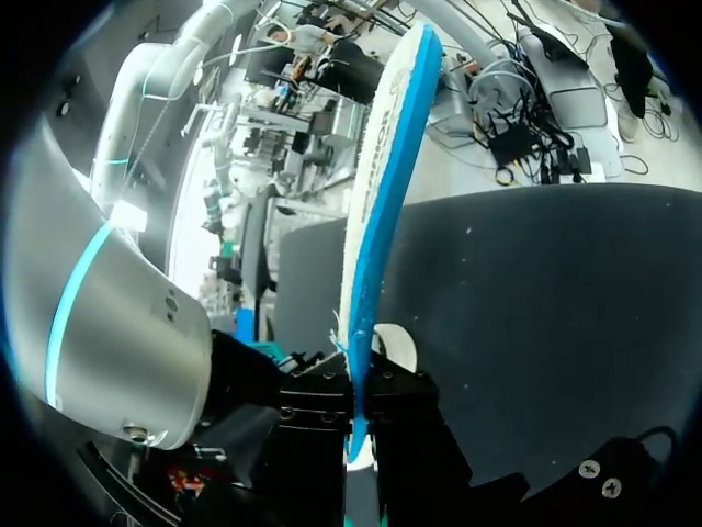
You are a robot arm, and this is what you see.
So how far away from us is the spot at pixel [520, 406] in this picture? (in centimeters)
13.2 cm from the camera.
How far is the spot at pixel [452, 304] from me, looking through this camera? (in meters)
Looks like 0.209 m.
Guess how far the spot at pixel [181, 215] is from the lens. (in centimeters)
Estimated at 387.2 cm.
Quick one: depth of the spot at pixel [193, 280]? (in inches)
Close to 165.6 in.
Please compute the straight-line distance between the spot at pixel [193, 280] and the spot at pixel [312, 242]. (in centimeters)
Approximately 512.1 cm.
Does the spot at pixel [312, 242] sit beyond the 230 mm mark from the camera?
yep
